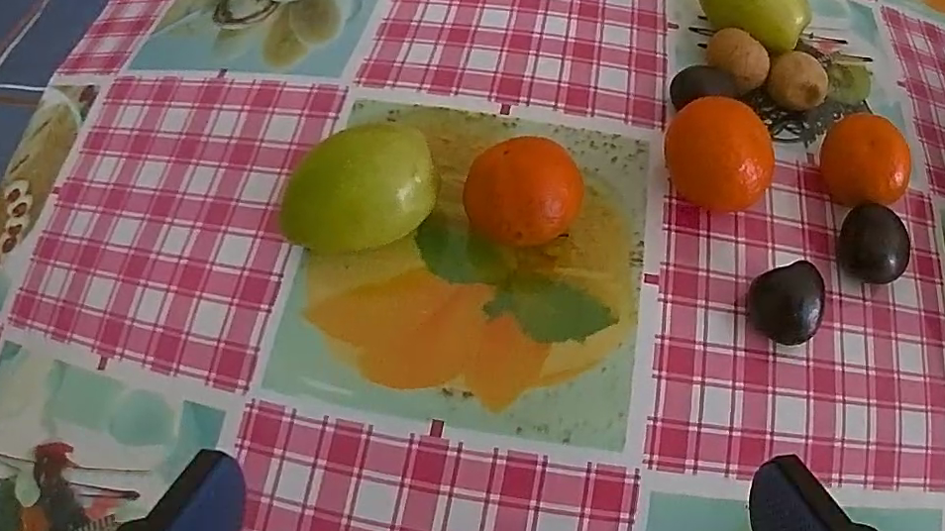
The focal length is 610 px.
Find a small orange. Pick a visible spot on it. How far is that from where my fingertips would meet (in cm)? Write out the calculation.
Where the fingertips would meet: at (491, 435), depth ≈ 13.1 cm
Small orange: at (522, 185), depth ≈ 17.7 cm
Forward = object depth - fingertip depth = 17.7 - 13.1 = 4.6 cm
Right of the fingertips ≈ 0.9 cm
Down from the fingertips ≈ -6.2 cm
Total distance = sqrt(forward^2 + right^2 + down^2) = sqrt(4.6^2 + 0.9^2 + (-6.2)^2) = 7.8 cm
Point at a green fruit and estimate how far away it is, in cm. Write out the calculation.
Pixel: (363, 190)
Opposite edges: (283, 197), (436, 178)
Apparent size = sqrt((436 - 283)^2 + (197 - 178)^2) = 154 px
Real size ≈ 4.8 cm
Distance from the camera = focal length * real size / apparent size = 610 * 4.8 / 154 = 19.0 cm
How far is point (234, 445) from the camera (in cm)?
17.3
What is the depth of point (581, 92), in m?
0.227
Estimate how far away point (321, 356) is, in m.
0.186
